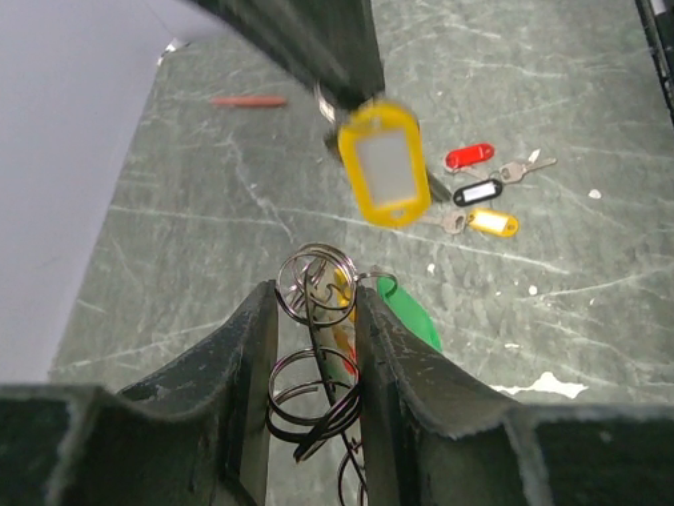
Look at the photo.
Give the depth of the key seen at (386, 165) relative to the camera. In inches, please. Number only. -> 5.6
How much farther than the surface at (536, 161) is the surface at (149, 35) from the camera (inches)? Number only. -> 15.3
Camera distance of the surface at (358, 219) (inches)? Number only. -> 22.3
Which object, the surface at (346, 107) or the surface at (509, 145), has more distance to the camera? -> surface at (509, 145)
